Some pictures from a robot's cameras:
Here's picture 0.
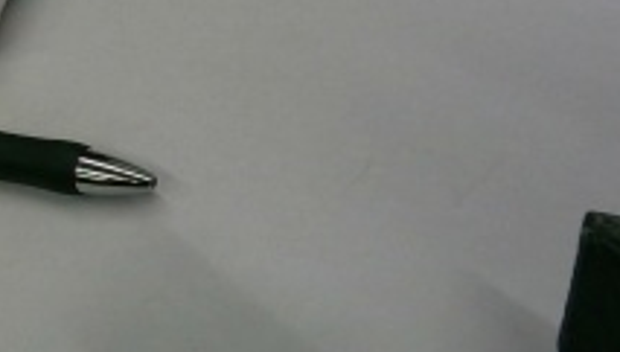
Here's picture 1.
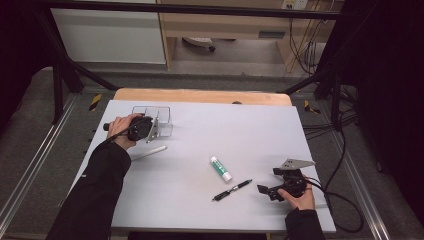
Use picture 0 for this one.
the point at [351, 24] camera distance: 6.2 inches
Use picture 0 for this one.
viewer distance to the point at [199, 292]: 4.8 inches
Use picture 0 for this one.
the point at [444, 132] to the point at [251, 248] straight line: 1.9 inches
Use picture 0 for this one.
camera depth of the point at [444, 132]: 5.5 inches
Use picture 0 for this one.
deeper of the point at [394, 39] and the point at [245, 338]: The point at [394, 39]
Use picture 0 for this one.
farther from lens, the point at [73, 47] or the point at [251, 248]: The point at [73, 47]
